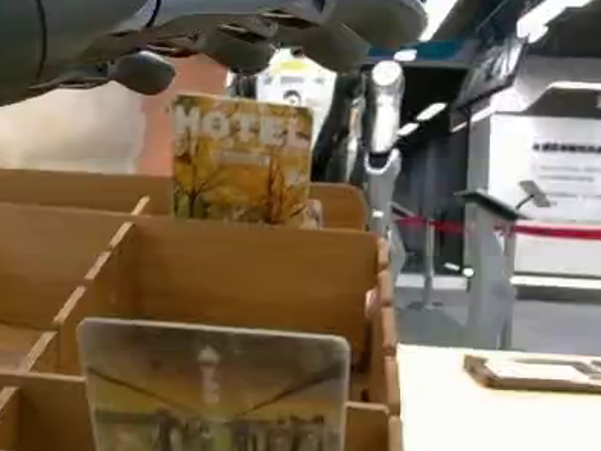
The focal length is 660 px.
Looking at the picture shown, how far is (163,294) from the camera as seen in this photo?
0.259m

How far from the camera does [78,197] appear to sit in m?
0.291

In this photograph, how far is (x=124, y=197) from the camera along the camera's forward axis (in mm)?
289

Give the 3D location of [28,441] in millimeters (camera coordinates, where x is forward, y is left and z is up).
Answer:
(169, 72, -57)

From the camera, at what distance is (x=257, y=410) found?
0.438 ft

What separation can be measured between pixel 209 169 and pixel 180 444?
0.427 ft

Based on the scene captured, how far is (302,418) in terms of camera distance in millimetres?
134

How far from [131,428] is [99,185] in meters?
0.174

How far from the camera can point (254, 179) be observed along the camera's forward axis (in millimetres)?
248

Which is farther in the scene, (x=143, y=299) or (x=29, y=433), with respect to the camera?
(x=143, y=299)

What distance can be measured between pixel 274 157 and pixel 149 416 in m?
0.127

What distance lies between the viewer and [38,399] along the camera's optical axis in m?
0.167

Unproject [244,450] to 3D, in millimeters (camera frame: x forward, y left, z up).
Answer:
(139, 12, -47)

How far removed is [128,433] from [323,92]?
6.868ft

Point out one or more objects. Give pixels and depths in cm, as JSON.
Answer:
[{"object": "card", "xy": [216, 399], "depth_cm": 13.3}]

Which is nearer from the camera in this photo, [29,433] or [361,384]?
[29,433]

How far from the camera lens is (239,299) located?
0.255m

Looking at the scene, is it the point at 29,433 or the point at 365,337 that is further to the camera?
the point at 365,337
